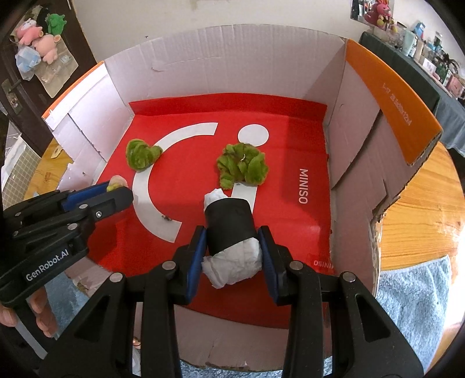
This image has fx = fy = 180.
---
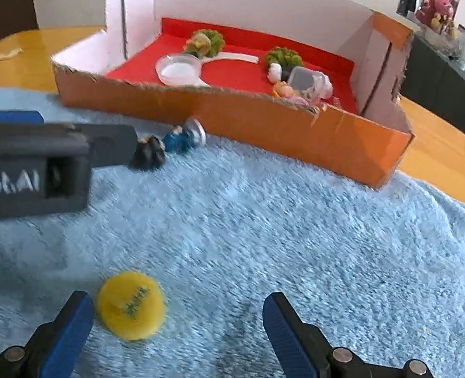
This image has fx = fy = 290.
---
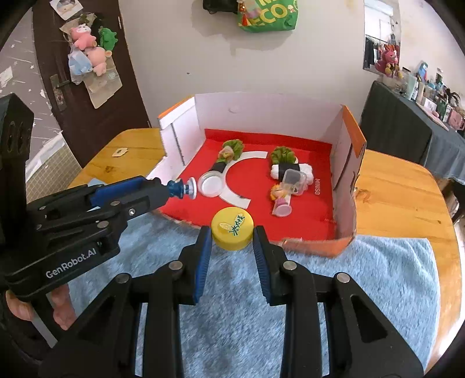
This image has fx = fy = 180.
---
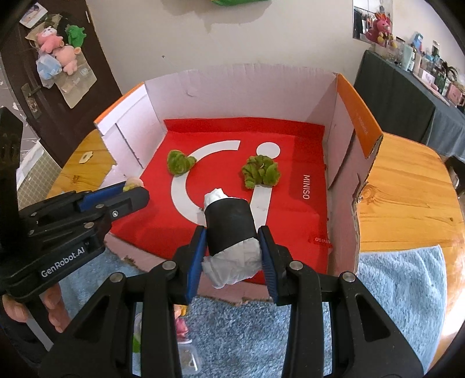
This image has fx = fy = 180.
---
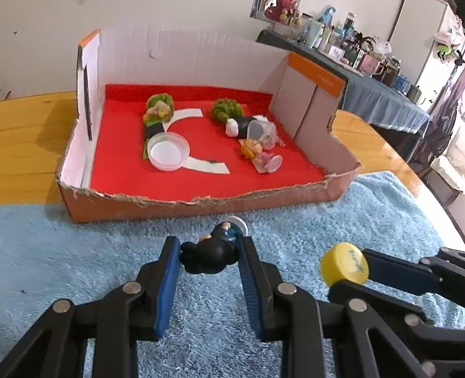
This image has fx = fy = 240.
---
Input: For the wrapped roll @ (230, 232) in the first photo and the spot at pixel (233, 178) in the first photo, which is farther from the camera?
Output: the spot at pixel (233, 178) in the first photo
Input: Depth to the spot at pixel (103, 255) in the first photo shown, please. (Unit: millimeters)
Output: about 128 mm
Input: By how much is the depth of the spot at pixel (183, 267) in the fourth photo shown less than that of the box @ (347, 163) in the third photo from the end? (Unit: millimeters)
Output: 129 mm
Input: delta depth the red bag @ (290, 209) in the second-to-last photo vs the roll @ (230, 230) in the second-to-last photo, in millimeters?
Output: about 69 mm
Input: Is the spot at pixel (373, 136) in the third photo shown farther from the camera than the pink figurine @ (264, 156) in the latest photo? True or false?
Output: true
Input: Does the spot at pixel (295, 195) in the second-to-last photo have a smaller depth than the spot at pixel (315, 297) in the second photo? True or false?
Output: false
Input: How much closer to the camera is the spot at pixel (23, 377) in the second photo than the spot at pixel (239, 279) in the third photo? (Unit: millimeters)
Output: 132 mm
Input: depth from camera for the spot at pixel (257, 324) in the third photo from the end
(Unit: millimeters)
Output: about 142 mm
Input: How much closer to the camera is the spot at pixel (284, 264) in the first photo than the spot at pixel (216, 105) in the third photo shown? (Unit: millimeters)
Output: 236 mm
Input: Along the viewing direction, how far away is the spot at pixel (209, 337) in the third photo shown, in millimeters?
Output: about 135 mm
